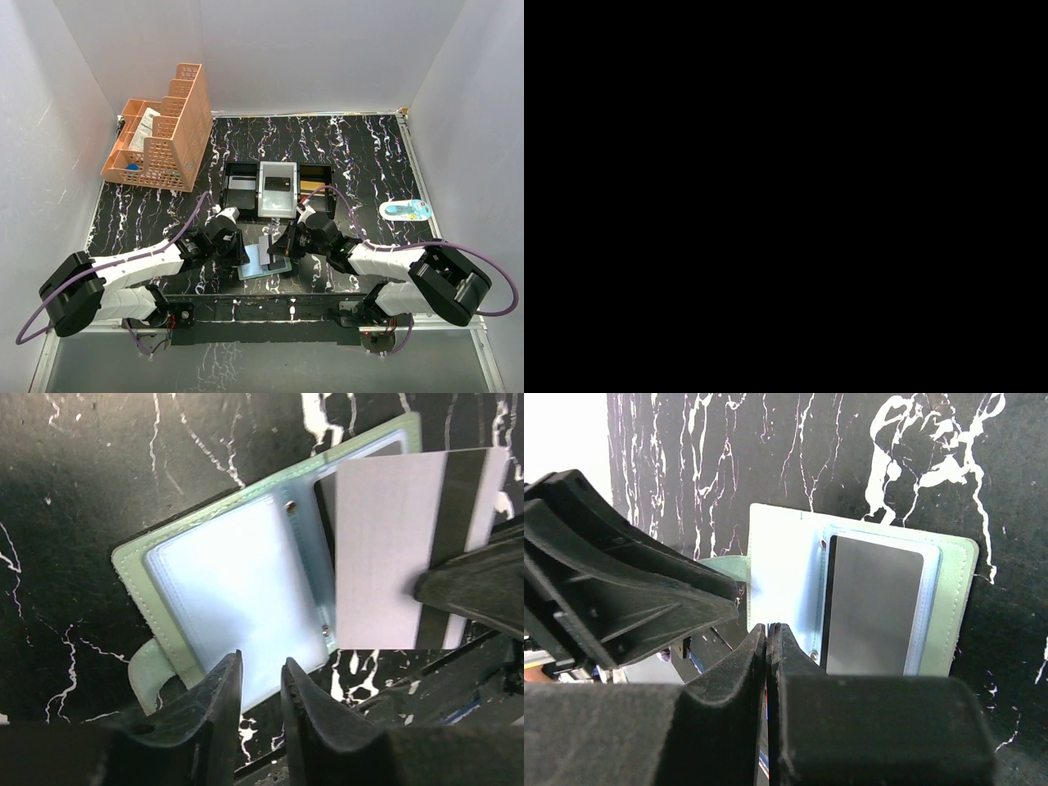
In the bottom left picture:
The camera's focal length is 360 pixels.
With respect to the gripper tips, the lateral displacement of the white credit card at pixel [382, 550] is forty-six millimetres to the right.
The distance from the fingertips to the card holder at pixel [226, 570] is forty-two millimetres.
Seen from the camera, the white credit card at pixel [382, 550] lies at a depth of one hundred thirty-five millimetres.
